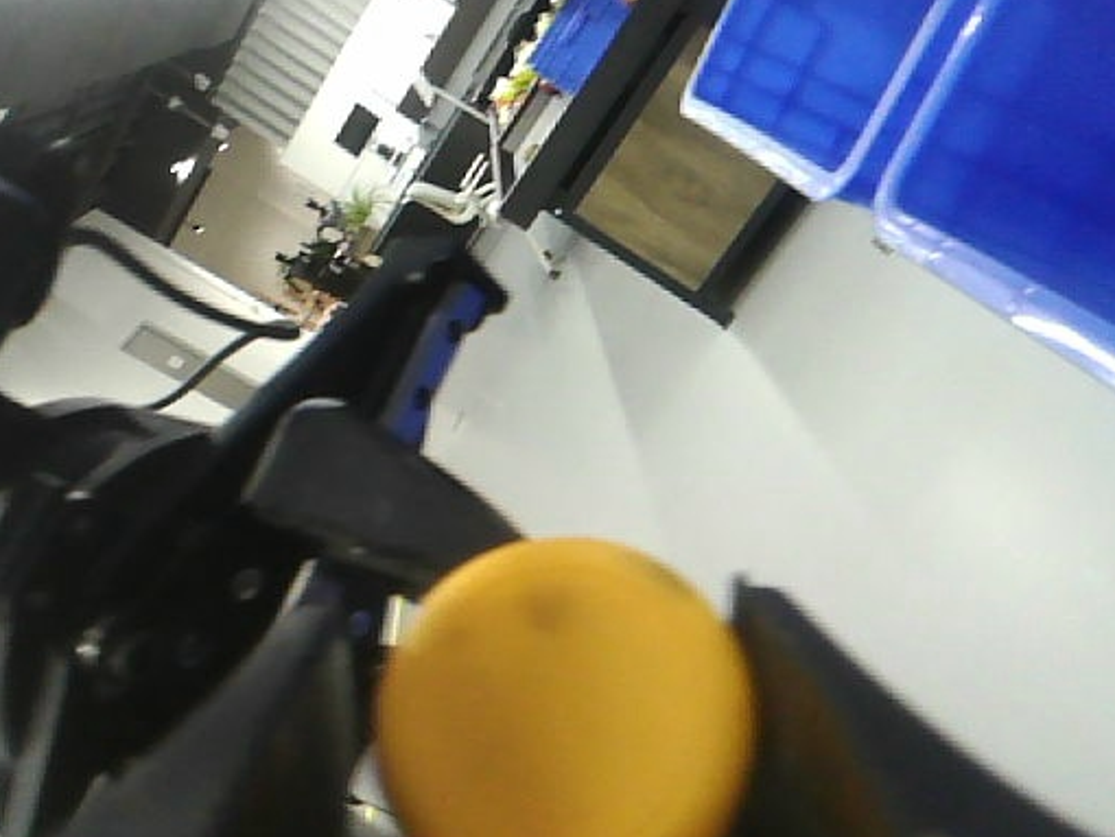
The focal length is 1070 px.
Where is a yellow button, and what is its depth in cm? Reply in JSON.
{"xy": [567, 711], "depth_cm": 10.4}
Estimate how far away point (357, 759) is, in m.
0.118
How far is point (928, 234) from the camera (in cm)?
43.2
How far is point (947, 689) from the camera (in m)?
1.414
